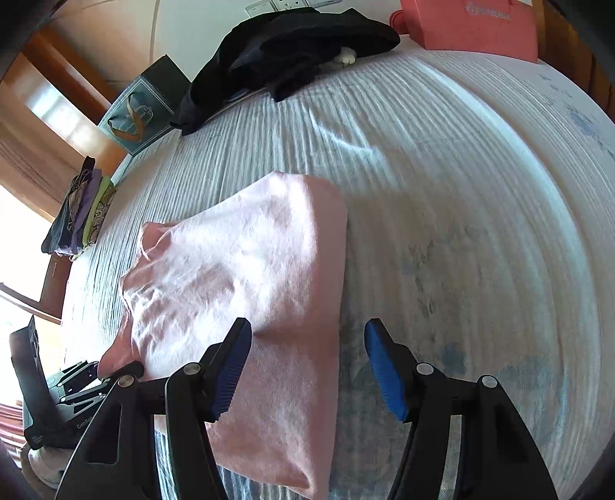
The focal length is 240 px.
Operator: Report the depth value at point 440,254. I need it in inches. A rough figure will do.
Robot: 5 in
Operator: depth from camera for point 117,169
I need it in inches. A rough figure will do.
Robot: 24 in
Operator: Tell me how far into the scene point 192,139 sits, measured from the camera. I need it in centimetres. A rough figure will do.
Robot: 37 cm
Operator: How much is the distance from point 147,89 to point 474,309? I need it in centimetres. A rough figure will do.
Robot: 66 cm
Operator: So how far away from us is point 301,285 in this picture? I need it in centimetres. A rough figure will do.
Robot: 13 cm
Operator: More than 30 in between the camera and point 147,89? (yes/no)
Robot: no
